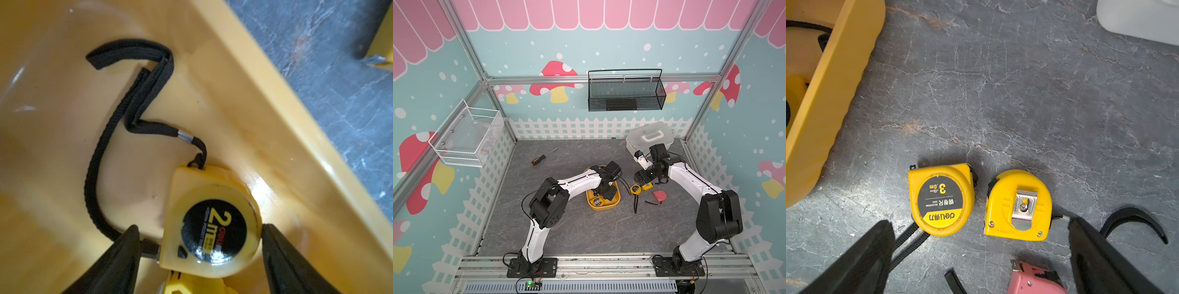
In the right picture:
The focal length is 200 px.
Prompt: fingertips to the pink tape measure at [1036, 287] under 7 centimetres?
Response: no

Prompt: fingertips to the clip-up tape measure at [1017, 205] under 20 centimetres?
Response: yes

